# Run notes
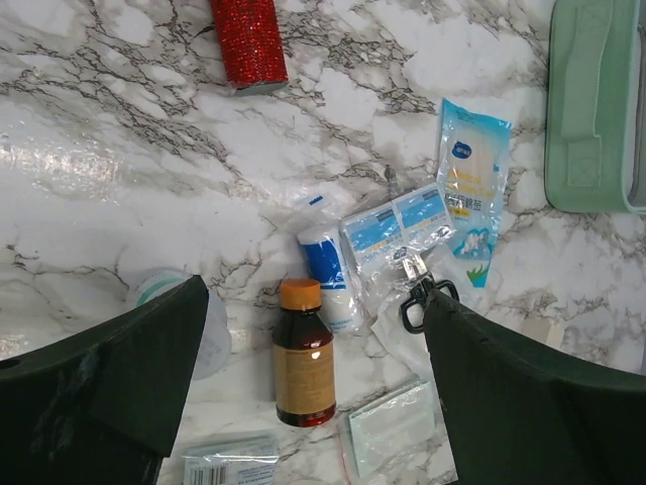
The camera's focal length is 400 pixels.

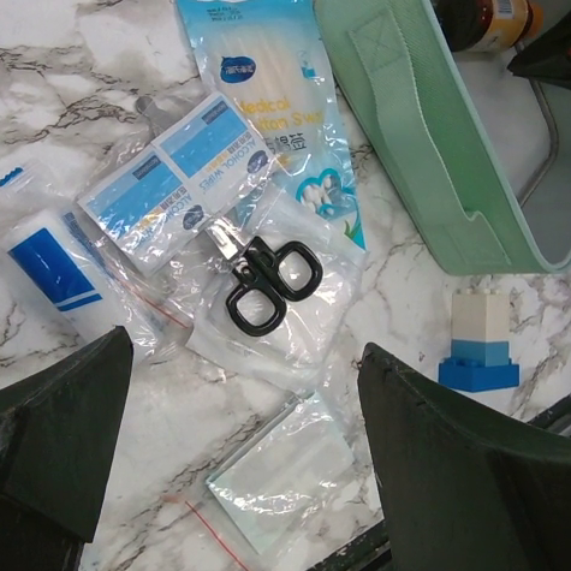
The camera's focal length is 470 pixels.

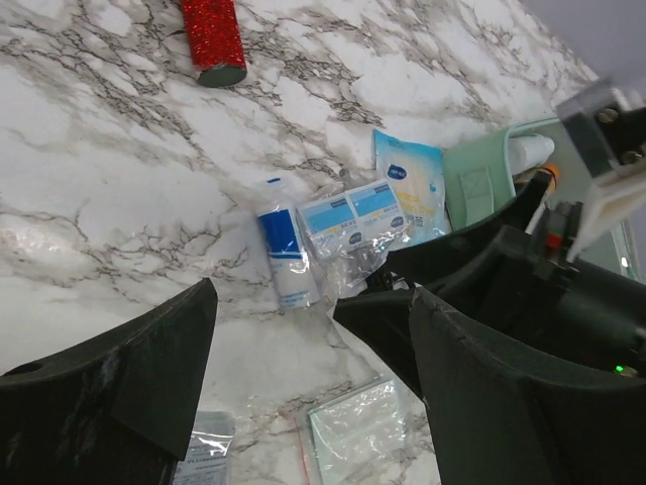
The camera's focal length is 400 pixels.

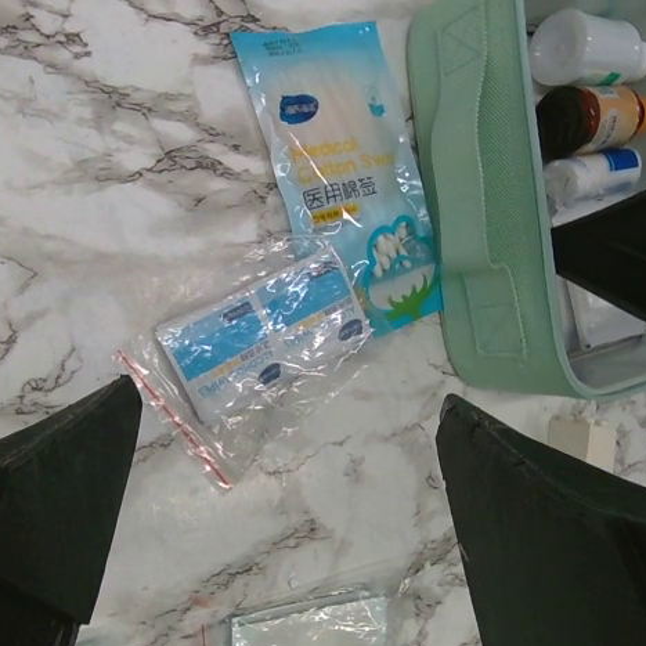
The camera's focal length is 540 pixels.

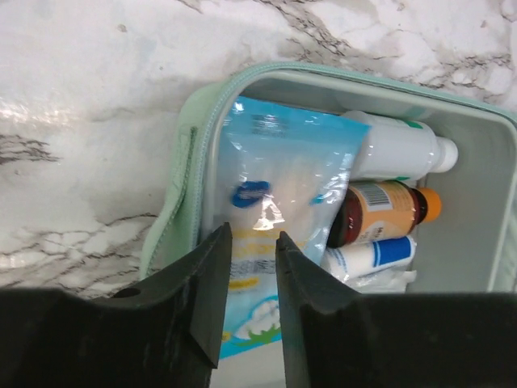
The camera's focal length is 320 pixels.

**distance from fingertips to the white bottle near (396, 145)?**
Approximately 12.3 cm

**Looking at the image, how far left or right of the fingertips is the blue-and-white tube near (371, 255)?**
9.0 cm right

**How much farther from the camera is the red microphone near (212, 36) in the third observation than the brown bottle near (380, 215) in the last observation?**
7.5 cm

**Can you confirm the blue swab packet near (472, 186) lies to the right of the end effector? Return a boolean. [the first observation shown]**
True

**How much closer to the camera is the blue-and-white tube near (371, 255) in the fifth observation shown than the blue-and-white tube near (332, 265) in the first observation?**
5.4 cm

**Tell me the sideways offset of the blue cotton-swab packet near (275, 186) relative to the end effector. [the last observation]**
1.4 cm right

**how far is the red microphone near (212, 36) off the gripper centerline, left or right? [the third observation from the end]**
7.6 cm left

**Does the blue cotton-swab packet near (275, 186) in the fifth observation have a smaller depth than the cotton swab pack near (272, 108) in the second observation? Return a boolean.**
True

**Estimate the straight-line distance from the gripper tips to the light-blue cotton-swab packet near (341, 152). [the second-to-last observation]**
Approximately 20.3 cm

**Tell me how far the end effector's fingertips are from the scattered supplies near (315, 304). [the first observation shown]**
Approximately 13.0 cm

